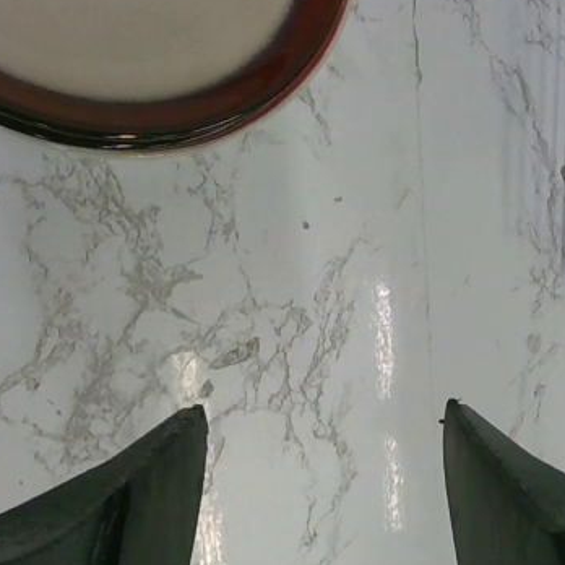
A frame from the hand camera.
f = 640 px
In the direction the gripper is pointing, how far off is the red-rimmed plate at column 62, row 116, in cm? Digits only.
11

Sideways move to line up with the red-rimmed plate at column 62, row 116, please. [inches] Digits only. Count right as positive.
-3

